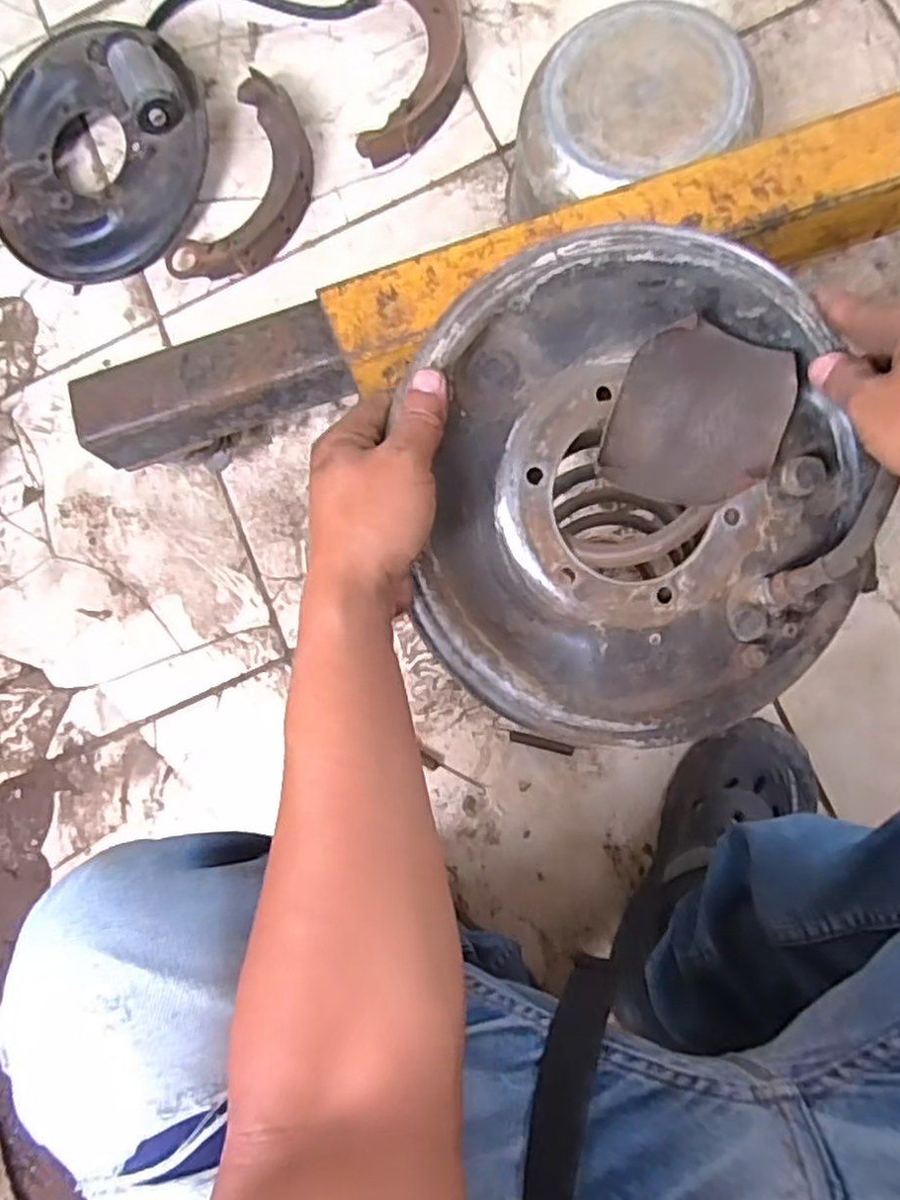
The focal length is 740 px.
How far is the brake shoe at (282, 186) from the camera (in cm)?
77.9
